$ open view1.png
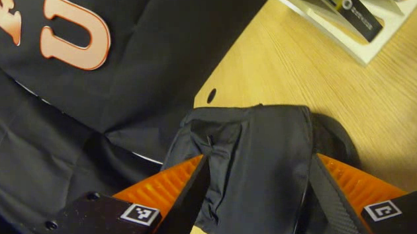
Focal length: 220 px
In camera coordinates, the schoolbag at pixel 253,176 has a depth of 32 cm.
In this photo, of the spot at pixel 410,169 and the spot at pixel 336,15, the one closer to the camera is the spot at pixel 410,169.
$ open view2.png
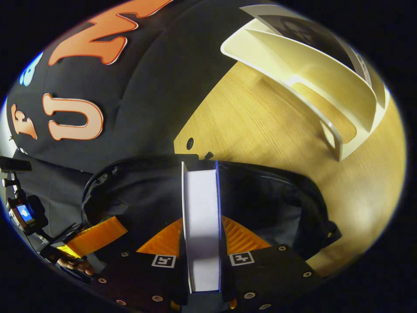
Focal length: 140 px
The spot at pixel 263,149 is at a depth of 30 cm.
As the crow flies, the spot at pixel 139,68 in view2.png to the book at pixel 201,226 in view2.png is 50 cm.
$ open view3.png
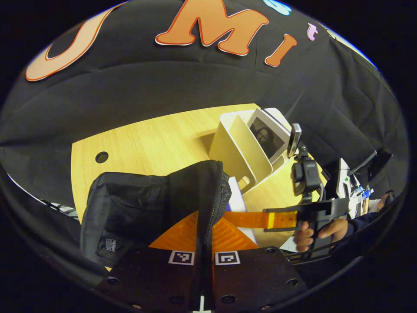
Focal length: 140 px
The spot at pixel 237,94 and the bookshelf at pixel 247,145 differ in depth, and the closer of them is the bookshelf at pixel 247,145.
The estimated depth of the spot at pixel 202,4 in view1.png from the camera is 59 cm.
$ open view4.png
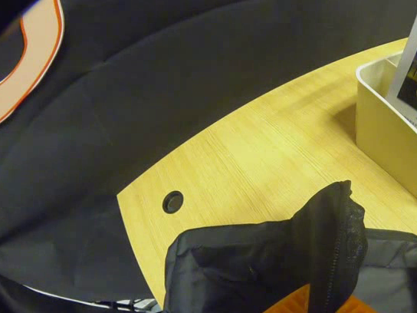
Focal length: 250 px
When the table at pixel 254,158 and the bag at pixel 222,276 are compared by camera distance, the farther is the table.
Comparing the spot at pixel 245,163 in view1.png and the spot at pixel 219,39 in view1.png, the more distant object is the spot at pixel 219,39 in view1.png.
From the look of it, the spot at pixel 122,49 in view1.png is 72 cm from the camera.
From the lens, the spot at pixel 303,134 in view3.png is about 117 cm away.
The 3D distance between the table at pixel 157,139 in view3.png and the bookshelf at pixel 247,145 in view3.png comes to 36 cm.
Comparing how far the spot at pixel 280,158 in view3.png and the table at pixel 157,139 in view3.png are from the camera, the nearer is the spot at pixel 280,158 in view3.png.
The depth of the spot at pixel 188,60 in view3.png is 39 cm.
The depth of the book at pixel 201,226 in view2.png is 11 cm.
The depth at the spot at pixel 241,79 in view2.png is 39 cm.
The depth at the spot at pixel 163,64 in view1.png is 79 cm.
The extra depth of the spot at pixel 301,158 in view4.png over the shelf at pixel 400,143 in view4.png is 19 cm.
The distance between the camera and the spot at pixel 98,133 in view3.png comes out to 49 cm.
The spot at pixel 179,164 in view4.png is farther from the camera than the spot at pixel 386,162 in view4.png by 27 cm.
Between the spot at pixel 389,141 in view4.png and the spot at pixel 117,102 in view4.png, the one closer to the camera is the spot at pixel 389,141 in view4.png.
